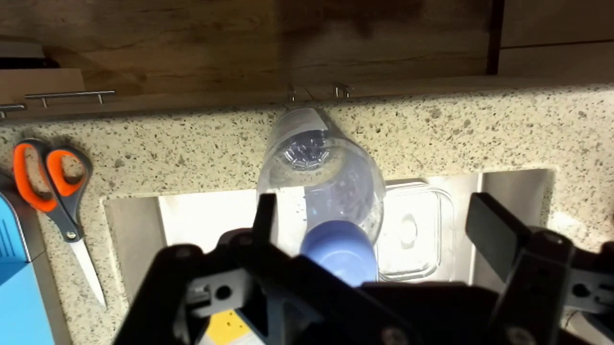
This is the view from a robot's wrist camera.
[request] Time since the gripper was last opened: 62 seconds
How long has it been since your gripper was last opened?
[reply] It has been 62 seconds since my gripper was last opened.
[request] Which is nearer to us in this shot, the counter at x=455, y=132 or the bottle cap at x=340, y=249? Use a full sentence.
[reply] Between the bottle cap at x=340, y=249 and the counter at x=455, y=132, the nearer to the camera turns out to be the bottle cap.
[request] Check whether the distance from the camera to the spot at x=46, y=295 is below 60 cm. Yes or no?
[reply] Yes
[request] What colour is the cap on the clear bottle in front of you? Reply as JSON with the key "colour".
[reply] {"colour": "blue"}
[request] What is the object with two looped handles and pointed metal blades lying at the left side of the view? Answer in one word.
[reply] Scissors
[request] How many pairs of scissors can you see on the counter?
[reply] There is one pair of scissors on the counter.
